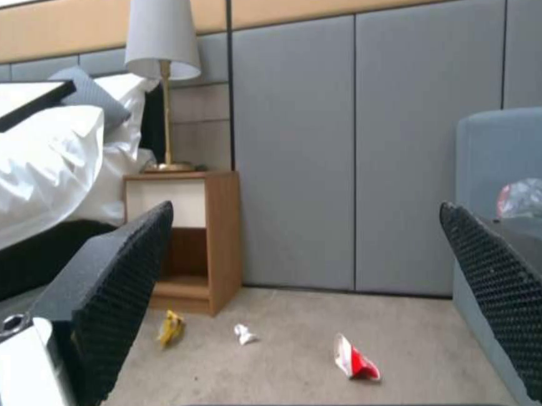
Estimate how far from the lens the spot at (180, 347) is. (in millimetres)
936 mm
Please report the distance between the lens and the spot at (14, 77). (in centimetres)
173.8 cm
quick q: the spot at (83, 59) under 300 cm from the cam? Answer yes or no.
yes
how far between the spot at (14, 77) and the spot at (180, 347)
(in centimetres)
165.7 cm
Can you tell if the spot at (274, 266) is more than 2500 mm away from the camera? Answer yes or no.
no
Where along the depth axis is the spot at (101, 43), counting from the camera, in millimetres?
1535 mm
